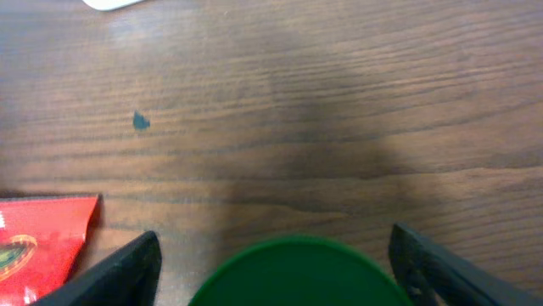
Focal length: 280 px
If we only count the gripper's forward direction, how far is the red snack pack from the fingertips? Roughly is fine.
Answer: about 0.05 metres
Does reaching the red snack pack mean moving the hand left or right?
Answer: left
